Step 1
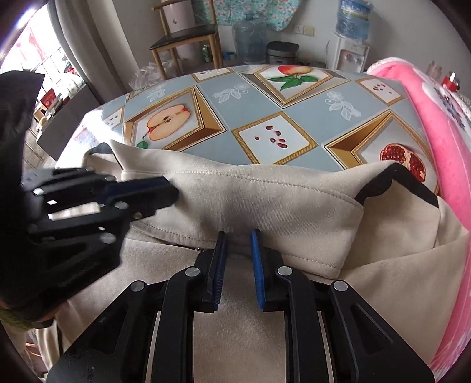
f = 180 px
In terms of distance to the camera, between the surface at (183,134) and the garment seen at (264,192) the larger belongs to the surface at (183,134).
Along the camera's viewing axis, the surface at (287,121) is 19 cm out.
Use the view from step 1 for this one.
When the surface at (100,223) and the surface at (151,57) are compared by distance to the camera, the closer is the surface at (100,223).
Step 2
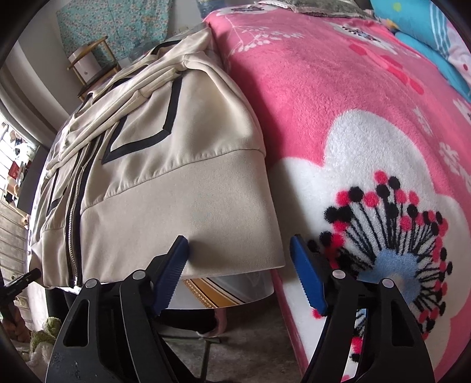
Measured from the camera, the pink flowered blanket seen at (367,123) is 12 cm away.
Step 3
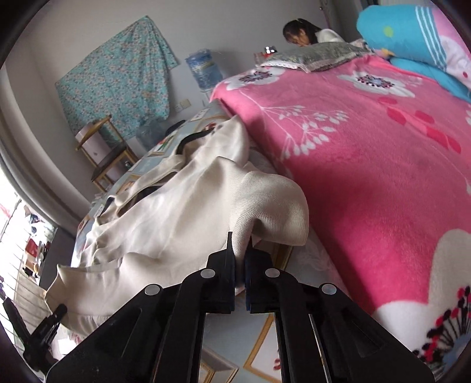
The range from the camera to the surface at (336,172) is 20 cm.
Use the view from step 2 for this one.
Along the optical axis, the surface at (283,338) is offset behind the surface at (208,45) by 17 cm.
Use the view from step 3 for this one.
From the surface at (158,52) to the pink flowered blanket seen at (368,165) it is 197 cm.
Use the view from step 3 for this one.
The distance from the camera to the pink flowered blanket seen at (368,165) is 17 cm.
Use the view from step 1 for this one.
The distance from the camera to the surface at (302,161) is 16 cm.
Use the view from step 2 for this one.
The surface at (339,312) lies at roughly 5 cm from the camera.
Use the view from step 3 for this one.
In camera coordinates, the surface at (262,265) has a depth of 8 cm.
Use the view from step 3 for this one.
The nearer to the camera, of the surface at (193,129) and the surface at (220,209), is the surface at (220,209).
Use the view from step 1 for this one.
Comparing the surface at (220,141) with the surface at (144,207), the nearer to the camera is the surface at (144,207).
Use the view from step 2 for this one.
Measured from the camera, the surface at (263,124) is 17 cm away.
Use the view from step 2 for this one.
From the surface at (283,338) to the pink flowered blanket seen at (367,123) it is 63 cm.
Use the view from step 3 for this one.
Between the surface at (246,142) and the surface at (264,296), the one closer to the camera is the surface at (264,296).
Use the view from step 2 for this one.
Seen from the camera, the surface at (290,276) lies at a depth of 13 cm.
